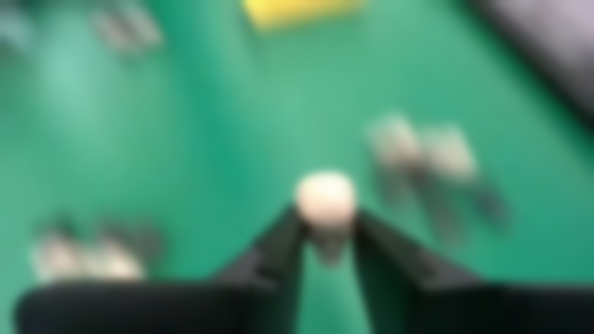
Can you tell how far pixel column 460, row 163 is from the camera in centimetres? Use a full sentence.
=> In this image, the depth of pixel column 460, row 163 is roughly 20.7 cm.
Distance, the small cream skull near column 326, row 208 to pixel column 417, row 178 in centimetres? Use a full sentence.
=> As the crow flies, the small cream skull near column 326, row 208 to pixel column 417, row 178 is 14.5 cm.
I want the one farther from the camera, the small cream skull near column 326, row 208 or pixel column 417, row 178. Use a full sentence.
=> Checking the small cream skull near column 326, row 208 against pixel column 417, row 178, the farther from the camera turns out to be pixel column 417, row 178.
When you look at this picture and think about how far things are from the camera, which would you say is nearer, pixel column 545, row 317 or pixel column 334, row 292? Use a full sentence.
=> Looking at pixel column 545, row 317 and pixel column 334, row 292, what sits nearer the lens is pixel column 545, row 317.
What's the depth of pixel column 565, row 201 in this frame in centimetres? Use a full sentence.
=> Looking through the camera, pixel column 565, row 201 is about 19.5 cm away.
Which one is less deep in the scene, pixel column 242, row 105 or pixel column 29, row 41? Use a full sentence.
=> From the camera's viewpoint, the closer of pixel column 242, row 105 and pixel column 29, row 41 is pixel column 242, row 105.
